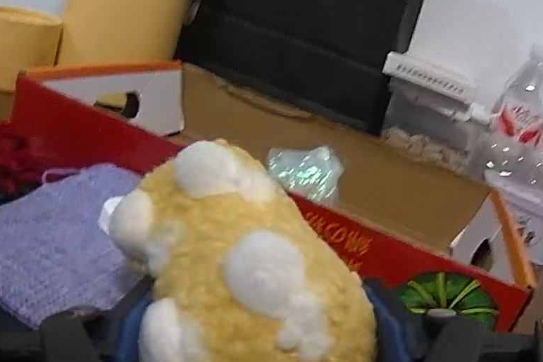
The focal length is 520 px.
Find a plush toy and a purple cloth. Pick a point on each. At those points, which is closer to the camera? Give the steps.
Plush toy: at (259, 325), depth ≈ 10.7 cm
Purple cloth: at (40, 254), depth ≈ 17.8 cm
Compare the depths: 10.7 < 17.8
Answer: plush toy
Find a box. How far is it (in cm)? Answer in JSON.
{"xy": [71, 134], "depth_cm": 30.3}
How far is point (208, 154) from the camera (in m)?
0.14
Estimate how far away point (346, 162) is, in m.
0.48
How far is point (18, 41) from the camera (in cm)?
48.1
